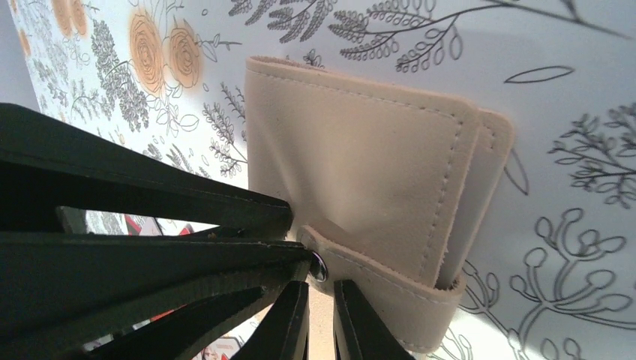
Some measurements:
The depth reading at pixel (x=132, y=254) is 6 cm.
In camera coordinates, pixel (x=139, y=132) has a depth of 21 cm.
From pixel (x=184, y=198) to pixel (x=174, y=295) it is 3 cm.
